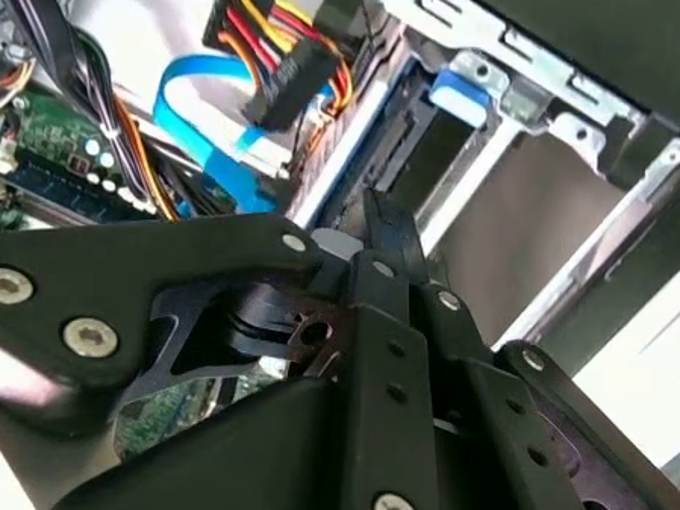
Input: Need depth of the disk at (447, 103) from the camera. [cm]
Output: approximately 16.9 centimeters
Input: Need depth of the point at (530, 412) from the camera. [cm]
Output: approximately 9.6 centimeters
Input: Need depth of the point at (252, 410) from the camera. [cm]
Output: approximately 7.9 centimeters
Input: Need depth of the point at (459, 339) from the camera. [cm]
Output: approximately 11.7 centimeters
